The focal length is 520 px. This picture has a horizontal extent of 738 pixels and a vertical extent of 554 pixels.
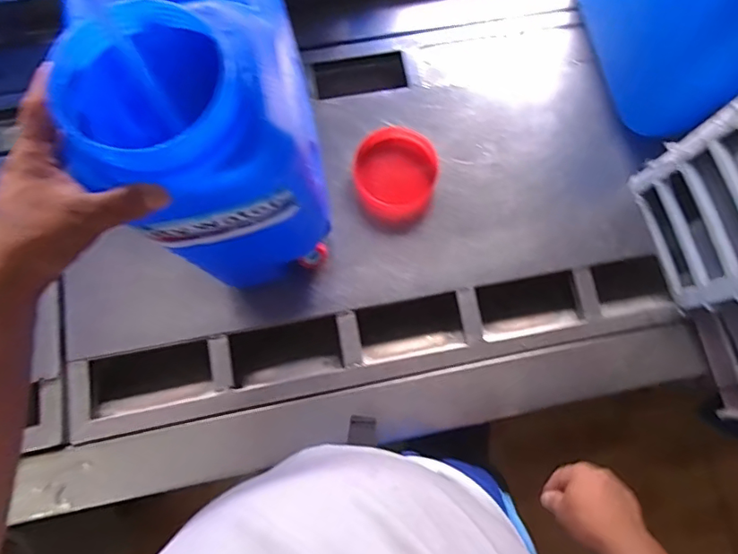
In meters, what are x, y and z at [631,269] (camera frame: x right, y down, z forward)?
(0.423, -0.013, 0.799)

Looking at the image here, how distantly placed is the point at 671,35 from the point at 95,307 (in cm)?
83.2

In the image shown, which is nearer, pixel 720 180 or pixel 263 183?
pixel 263 183

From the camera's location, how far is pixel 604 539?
468 millimetres

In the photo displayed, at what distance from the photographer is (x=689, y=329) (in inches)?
27.92

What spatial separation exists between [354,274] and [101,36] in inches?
17.47

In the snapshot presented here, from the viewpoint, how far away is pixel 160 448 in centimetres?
73.8

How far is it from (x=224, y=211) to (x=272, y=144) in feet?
0.244

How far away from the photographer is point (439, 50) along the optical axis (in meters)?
0.828

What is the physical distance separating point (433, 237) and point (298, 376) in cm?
27.3

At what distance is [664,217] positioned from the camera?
71.5 centimetres

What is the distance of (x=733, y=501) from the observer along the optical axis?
120.3cm

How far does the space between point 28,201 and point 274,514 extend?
0.850 ft

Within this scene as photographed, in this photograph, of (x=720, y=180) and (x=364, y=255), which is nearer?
(x=720, y=180)

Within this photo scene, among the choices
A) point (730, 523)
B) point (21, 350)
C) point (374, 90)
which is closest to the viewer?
point (21, 350)

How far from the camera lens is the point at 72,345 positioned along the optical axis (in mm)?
752

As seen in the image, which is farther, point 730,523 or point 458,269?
point 730,523

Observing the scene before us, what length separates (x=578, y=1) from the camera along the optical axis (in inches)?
32.32

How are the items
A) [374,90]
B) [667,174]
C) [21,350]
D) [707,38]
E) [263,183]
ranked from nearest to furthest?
[21,350] → [263,183] → [707,38] → [667,174] → [374,90]

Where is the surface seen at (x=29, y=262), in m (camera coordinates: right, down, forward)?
(-0.213, -0.011, 0.349)

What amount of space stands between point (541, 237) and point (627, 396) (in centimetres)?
81.7

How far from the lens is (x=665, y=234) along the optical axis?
716mm

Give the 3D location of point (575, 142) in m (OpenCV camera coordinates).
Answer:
(0.324, -0.210, 0.775)
